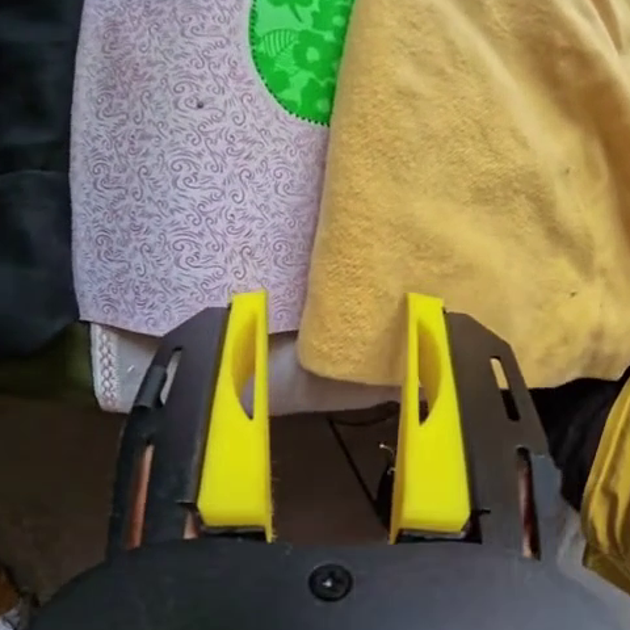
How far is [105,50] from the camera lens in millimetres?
129

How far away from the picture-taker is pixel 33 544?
0.953 m

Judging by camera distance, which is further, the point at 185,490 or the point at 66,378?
the point at 66,378

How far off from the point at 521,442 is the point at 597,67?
9.28 inches

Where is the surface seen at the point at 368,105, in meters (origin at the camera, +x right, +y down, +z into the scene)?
(0.021, -0.082, 0.131)

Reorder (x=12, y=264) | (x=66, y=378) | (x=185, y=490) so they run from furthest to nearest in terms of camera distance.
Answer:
(x=66, y=378)
(x=12, y=264)
(x=185, y=490)

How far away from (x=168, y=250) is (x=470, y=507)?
0.143m

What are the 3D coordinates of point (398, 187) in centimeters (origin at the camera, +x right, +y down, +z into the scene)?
(3.4, -5.1, 14.1)

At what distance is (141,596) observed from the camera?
44 millimetres

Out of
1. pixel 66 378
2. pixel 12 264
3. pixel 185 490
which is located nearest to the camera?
pixel 185 490

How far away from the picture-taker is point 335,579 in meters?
0.050

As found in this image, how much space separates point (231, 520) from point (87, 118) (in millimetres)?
177

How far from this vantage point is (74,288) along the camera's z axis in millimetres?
152

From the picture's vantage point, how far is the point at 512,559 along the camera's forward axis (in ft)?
0.158

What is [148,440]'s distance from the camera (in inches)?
2.95

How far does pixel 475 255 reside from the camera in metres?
0.159

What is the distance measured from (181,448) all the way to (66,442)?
1.133 meters

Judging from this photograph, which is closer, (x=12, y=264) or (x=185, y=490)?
(x=185, y=490)

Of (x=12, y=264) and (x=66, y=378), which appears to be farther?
(x=66, y=378)

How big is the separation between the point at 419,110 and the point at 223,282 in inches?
4.39

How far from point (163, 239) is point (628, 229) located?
30.1cm

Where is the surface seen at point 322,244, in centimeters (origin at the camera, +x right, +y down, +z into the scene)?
(0.3, -2.7, 14.2)

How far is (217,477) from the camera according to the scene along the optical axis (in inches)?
2.67
